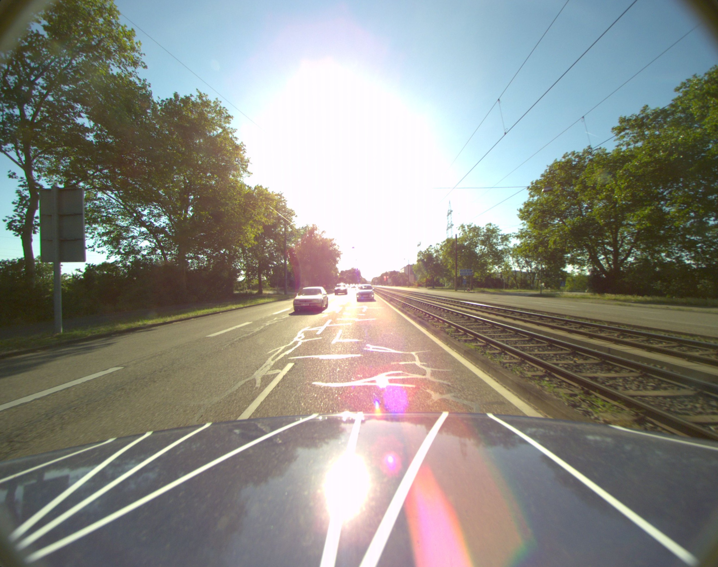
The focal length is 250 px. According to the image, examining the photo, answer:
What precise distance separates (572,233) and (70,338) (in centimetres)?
3458

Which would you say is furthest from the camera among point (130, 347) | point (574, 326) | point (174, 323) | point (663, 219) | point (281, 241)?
point (281, 241)

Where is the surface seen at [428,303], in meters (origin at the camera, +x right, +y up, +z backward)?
(5.33, -1.35, -19.65)

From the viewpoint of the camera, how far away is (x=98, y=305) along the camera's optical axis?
14.7 metres

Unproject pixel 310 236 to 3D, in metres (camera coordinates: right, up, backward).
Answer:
(-12.01, 12.08, -61.29)

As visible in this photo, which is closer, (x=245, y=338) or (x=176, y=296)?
(x=245, y=338)

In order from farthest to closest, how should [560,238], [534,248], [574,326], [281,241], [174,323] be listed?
1. [281,241]
2. [534,248]
3. [560,238]
4. [174,323]
5. [574,326]

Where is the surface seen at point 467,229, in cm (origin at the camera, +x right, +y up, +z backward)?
(2290, 1219, -5378)

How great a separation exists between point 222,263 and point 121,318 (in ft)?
43.0

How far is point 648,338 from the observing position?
7247mm

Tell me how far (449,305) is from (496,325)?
812 cm

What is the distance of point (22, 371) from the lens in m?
5.42

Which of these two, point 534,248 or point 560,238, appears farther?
point 534,248

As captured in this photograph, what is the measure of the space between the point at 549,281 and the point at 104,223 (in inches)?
3433

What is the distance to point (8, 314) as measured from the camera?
1080 centimetres

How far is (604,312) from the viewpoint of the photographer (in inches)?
566

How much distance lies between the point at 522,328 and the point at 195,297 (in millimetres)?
26248

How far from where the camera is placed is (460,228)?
54.3m

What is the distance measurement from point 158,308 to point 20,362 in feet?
47.5

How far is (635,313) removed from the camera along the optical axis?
1437cm

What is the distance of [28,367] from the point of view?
566cm

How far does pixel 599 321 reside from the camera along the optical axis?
10780 mm
